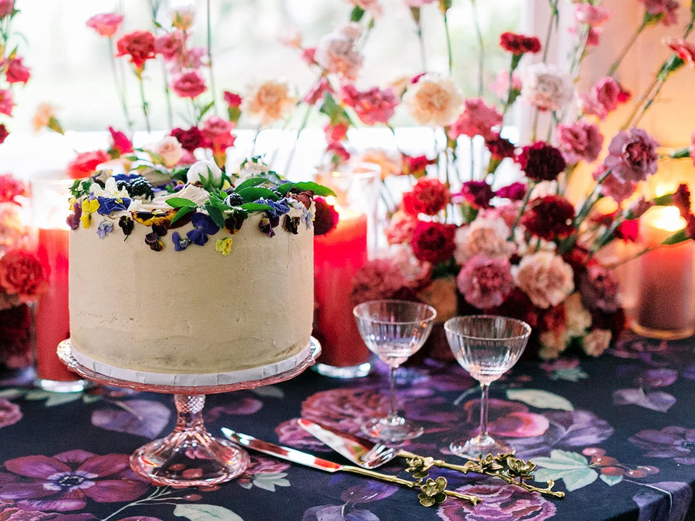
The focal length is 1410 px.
Q1. please estimate depth for the red pillar candle at (337,290)
a: 48 centimeters b: 286 centimeters c: 87 centimeters d: 157 centimeters
A1. d

Q2. please estimate depth for the crystal coupe glass at (485,367)
a: 69 centimeters b: 97 centimeters c: 136 centimeters d: 190 centimeters
A2. c

Q3. please estimate depth for the glass candle holder at (58,283)
a: 72 centimeters b: 151 centimeters
A3. b

Q4. please estimate depth for the spot at pixel (77,59)
a: 63 centimeters b: 92 centimeters c: 133 centimeters d: 192 centimeters
A4. d

Q5. please estimate depth for the cake server at (326,466)
a: 249 centimeters b: 467 centimeters c: 873 centimeters d: 133 centimeters
A5. d

Q6. please estimate depth for the one-tier wedding cake at (191,274)
a: 951 centimeters b: 244 centimeters c: 482 centimeters d: 124 centimeters
A6. d

Q7. how about the pink glass cake stand at (190,429), is it farther than 200 centimeters from the camera
a: Yes b: No
A7. b

